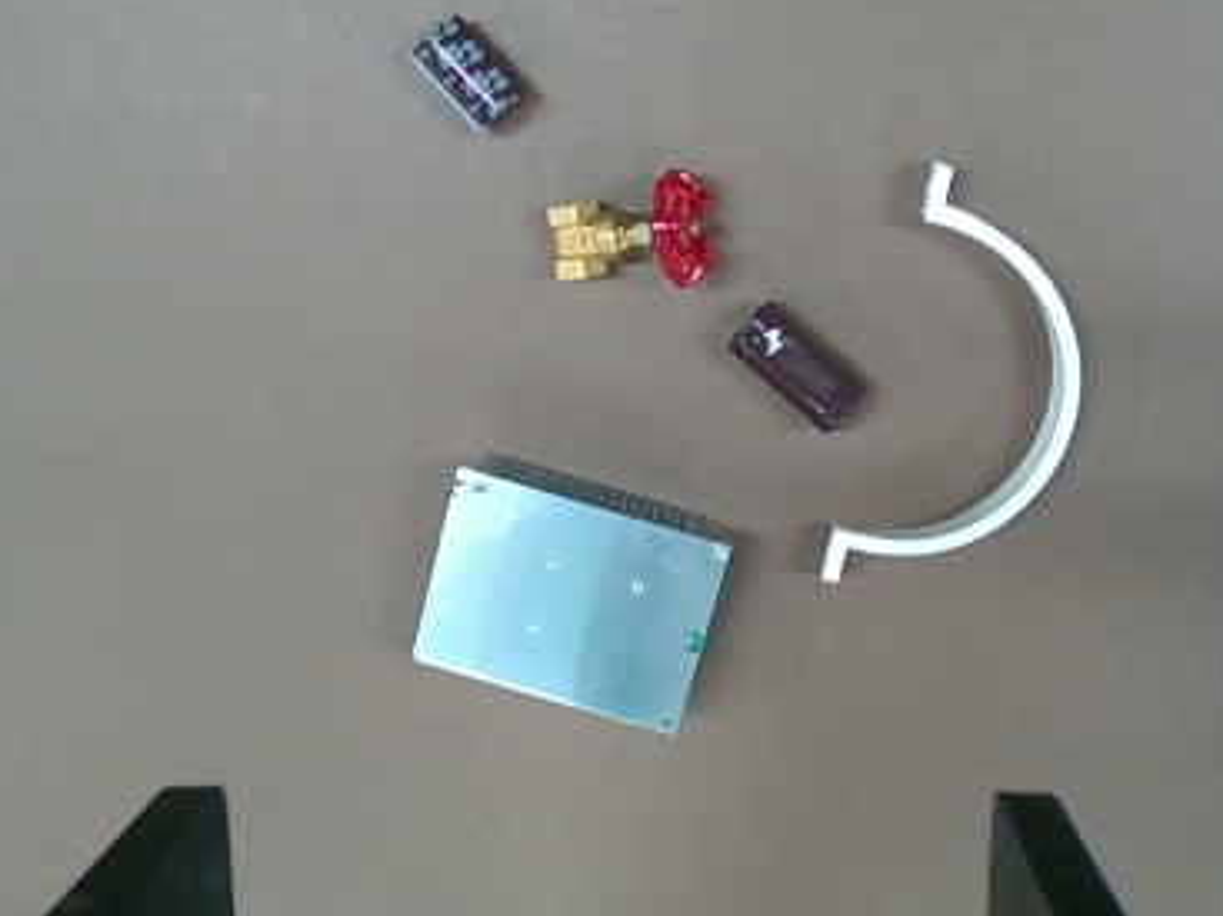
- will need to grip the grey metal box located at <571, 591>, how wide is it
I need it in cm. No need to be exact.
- 13 centimetres
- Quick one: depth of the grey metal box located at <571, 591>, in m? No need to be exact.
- 0.60 metres
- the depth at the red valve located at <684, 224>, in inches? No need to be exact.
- 22 inches
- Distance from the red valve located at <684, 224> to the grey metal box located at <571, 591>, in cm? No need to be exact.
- 18 centimetres
